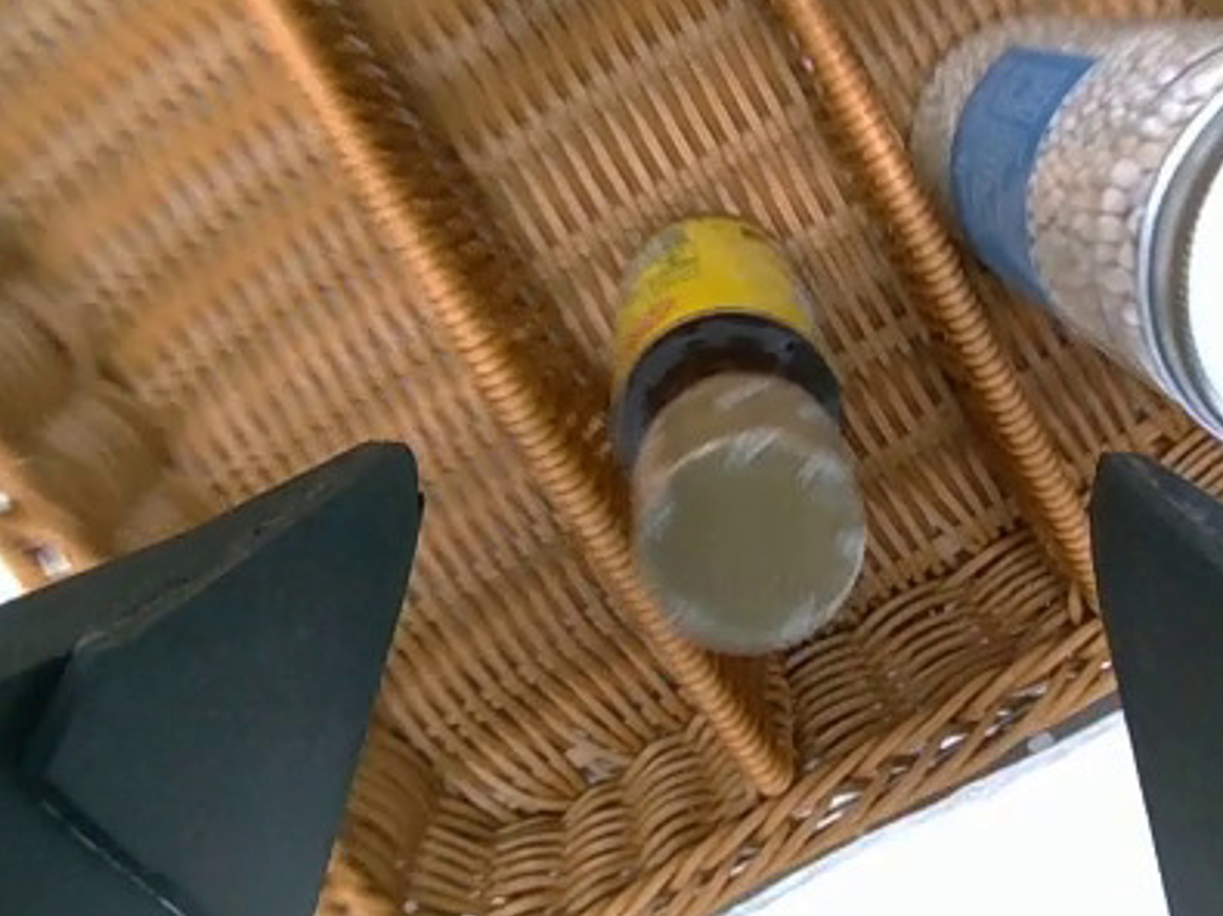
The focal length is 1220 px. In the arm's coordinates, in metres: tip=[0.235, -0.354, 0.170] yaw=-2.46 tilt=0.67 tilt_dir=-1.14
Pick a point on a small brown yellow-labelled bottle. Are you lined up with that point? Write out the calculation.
Small brown yellow-labelled bottle: at (735, 475)
Where the gripper would land if lowered vertically: (747, 476)
Offset right in the image ≈ -0.002 m
Offset up in the image ≈ 0.001 m
Image right, in the arm's axes = (cos(yaw), sin(yaw)) = (cos(-2.46), sin(-2.46)) = (-0.777, -0.630)
Image up, in the arm's axes = (-sin(yaw), cos(yaw)) = (0.630, -0.777)
Move = offset right · image right + offset up · image up = -0.002 · (-0.777, -0.630) + 0.001 · (0.630, -0.777) = (0.002, 0.000) m
Goal = tip + move = (0.235, -0.354) + (0.002, 0.000) = (0.237, -0.354) m
Length of the move = √(0.002² + 0.000²) = 0.002 m
Lined up (within 0.02 m)? 0.002 < 0.02, so yes
